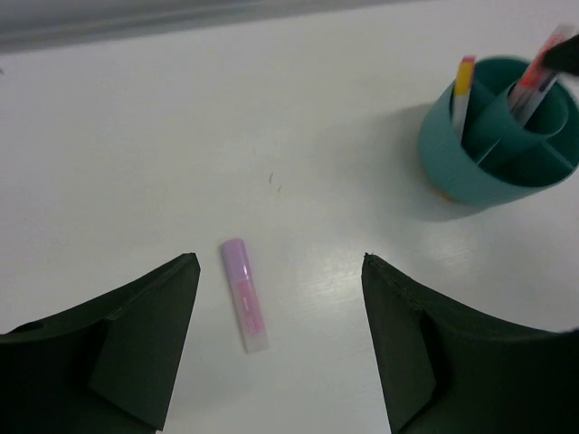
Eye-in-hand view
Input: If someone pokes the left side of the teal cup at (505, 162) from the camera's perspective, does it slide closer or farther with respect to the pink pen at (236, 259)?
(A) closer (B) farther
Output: (B) farther
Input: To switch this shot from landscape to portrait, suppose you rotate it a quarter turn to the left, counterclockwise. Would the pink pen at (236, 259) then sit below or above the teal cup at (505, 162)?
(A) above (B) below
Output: (B) below
